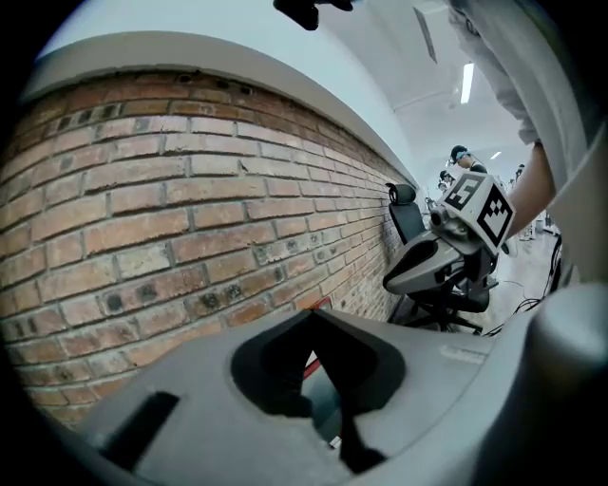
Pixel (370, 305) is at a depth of 76.9 centimetres.
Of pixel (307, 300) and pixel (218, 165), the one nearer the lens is pixel (218, 165).
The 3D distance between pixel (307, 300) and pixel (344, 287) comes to 21.5 centimetres.
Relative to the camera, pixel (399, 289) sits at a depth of 16.4 centimetres.
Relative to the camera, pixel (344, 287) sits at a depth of 58.9 centimetres.
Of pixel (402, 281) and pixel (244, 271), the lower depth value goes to pixel (402, 281).
